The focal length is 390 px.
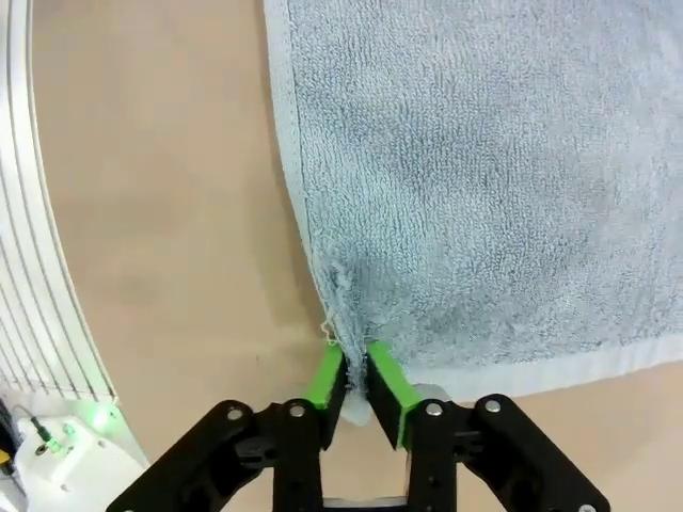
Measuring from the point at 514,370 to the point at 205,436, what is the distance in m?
0.125

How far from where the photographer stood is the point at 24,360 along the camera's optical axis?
0.342 m

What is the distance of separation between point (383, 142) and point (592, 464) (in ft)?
0.730

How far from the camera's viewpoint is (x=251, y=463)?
0.314 feet

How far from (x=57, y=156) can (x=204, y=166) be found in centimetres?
7.0

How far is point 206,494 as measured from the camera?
81 mm

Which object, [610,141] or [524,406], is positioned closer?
[610,141]

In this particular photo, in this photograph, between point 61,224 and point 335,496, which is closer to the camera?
point 61,224

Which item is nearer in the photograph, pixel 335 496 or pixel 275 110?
pixel 275 110

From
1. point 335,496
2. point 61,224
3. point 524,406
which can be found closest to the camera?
point 61,224

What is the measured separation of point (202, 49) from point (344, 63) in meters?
0.049

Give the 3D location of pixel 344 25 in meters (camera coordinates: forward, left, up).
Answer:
(0.107, 0.000, 0.076)

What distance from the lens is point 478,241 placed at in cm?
13.1

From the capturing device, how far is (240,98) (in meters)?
0.118

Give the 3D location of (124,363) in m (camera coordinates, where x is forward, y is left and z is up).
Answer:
(0.159, 0.103, -0.047)

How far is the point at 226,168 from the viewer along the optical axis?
4.97 inches

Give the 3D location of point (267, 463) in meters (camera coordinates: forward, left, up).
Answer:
(0.097, 0.021, -0.056)

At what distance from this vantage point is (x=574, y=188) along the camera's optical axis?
0.406 feet

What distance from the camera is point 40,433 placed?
30.8 centimetres

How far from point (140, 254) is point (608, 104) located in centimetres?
18.9

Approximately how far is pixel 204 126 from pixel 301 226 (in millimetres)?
49

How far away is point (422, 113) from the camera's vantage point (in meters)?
0.117

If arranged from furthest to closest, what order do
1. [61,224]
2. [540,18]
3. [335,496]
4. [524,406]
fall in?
[335,496] → [524,406] → [61,224] → [540,18]
